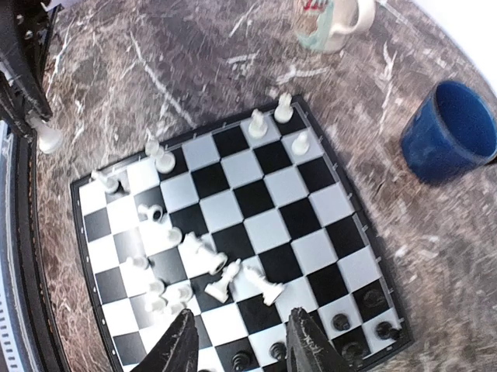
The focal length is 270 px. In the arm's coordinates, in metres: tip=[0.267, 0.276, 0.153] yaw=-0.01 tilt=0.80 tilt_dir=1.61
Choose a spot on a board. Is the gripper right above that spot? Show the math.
Board: at (282, 211)
Where the gripper would land: (250, 299)
Gap right in the picture ≈ 0.028 m
Gap up in the picture ≈ 0.076 m
Picture right, in the arm's axes = (cos(yaw), sin(yaw)) = (cos(-0.01), sin(-0.01)) = (1.000, -0.010)
Picture up, in the arm's axes = (-sin(yaw), cos(yaw)) = (0.010, 1.000)
Move = gap right * picture right + gap up * picture up = 0.028 * (1.000, -0.010) + 0.076 * (0.010, 1.000) = (0.029, 0.076) m
New position = tip + move = (0.267, 0.276) + (0.029, 0.076) = (0.296, 0.352) m
Length of the move = sqrt(0.029^2 + 0.076^2) = 0.081 m
Lined up (within 0.02 m)? 0.081 >= 0.02, so no
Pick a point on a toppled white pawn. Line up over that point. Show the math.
Toppled white pawn: at (218, 288)
Where the gripper would land: (250, 299)
Gap right in the picture ≈ -0.025 m
Gap up in the picture ≈ 0.009 m
Picture right, in the arm's axes = (cos(yaw), sin(yaw)) = (cos(-0.01), sin(-0.01)) = (1.000, -0.010)
Picture up, in the arm's axes = (-sin(yaw), cos(yaw)) = (0.010, 1.000)
Move = gap right * picture right + gap up * picture up = -0.025 * (1.000, -0.010) + 0.009 * (0.010, 1.000) = (-0.025, 0.009) m
New position = tip + move = (0.267, 0.276) + (-0.025, 0.009) = (0.242, 0.285) m
Length of the move = sqrt((-0.025)^2 + 0.009^2) = 0.027 m
Already lined up (within 0.02 m)? 0.027 >= 0.02, so no
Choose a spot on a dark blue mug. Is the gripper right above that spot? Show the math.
Dark blue mug: at (449, 137)
Where the gripper would land: (250, 299)
Gap right in the picture ≈ 0.169 m
Gap up in the picture ≈ 0.114 m
Picture right, in the arm's axes = (cos(yaw), sin(yaw)) = (cos(-0.01), sin(-0.01)) = (1.000, -0.010)
Picture up, in the arm's axes = (-sin(yaw), cos(yaw)) = (0.010, 1.000)
Move = gap right * picture right + gap up * picture up = 0.169 * (1.000, -0.010) + 0.114 * (0.010, 1.000) = (0.170, 0.112) m
New position = tip + move = (0.267, 0.276) + (0.170, 0.112) = (0.437, 0.388) m
Length of the move = sqrt(0.170^2 + 0.112^2) = 0.204 m
Lined up (within 0.02 m)? 0.204 >= 0.02, so no
